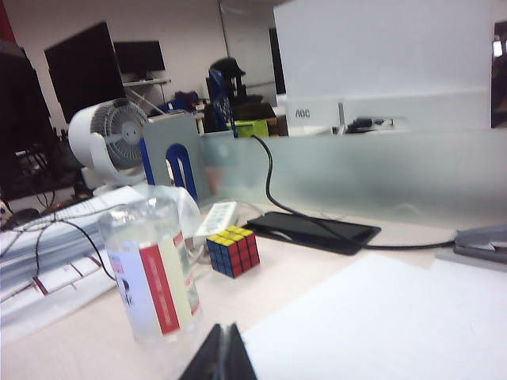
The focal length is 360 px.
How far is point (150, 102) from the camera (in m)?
4.09
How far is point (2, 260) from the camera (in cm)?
61.5
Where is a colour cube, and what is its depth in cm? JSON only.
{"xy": [233, 247], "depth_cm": 55.4}
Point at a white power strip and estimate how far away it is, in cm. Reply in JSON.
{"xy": [223, 215], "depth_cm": 73.0}
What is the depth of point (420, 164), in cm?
60.0
